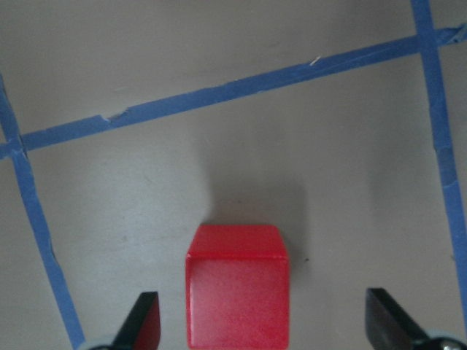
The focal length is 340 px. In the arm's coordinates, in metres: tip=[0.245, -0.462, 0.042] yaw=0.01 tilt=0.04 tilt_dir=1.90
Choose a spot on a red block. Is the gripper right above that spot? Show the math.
Red block: at (237, 264)
Where the gripper would land: (259, 294)
Offset right in the image ≈ -0.010 m
Offset up in the image ≈ 0.015 m
Image right, in the arm's axes = (cos(yaw), sin(yaw)) = (cos(0.01), sin(0.01)) = (1.000, 0.010)
Image up, in the arm's axes = (-sin(yaw), cos(yaw)) = (-0.010, 1.000)
Move = offset right × image right + offset up × image up = -0.010 × (1.000, 0.010) + 0.015 × (-0.010, 1.000) = (-0.010, 0.015) m
Goal = tip + move = (0.245, -0.462) + (-0.010, 0.015) = (0.235, -0.447) m
Length of the move = √((-0.010)² + 0.015²) = 0.018 m
Lined up (within 0.02 m)? 0.018 < 0.02, so yes
